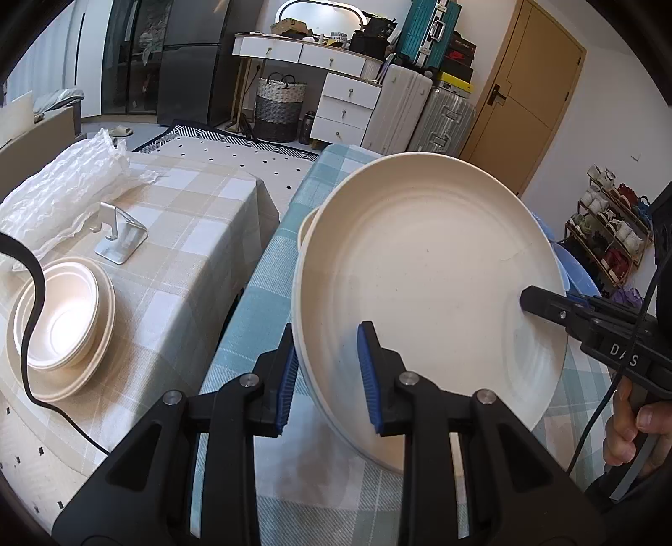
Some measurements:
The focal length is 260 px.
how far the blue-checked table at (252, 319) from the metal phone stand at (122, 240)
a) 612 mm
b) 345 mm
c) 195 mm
b) 345 mm
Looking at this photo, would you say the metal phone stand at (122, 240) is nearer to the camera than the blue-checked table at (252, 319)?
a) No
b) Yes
a) No
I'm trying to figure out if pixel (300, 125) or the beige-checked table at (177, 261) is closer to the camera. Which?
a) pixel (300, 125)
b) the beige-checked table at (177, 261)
b) the beige-checked table at (177, 261)
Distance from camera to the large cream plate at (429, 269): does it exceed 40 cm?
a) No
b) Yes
a) No
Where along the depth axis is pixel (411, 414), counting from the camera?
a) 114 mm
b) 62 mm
b) 62 mm
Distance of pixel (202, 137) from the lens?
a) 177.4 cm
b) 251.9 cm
a) 177.4 cm
